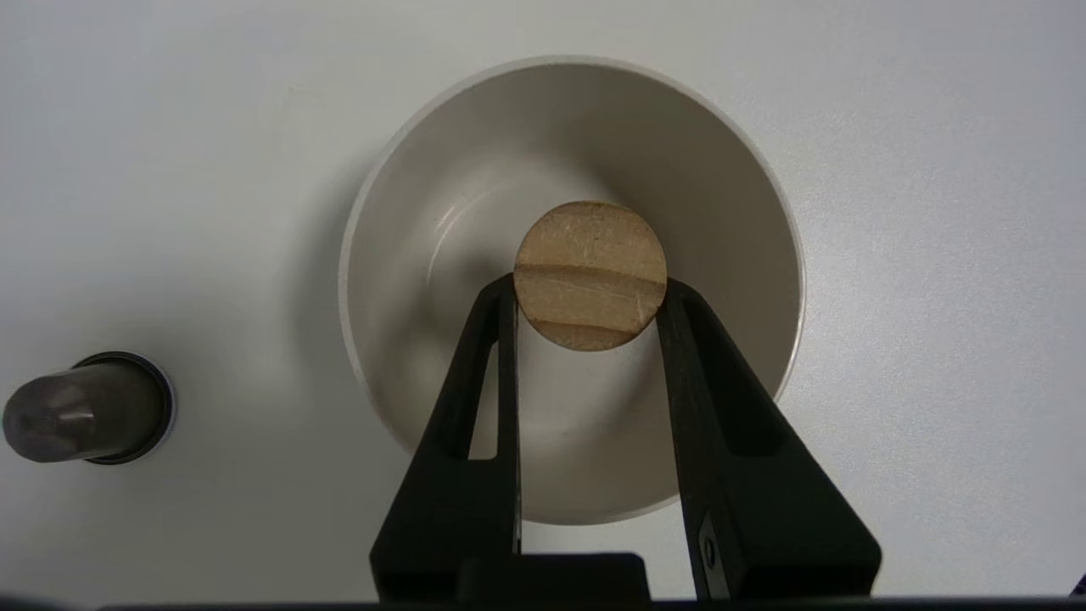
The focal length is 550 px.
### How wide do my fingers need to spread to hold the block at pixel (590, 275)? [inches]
1.3 in

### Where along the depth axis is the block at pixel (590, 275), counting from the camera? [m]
0.118 m

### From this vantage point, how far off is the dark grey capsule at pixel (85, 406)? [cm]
15.5 cm

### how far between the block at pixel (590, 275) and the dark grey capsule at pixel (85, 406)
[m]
0.150 m

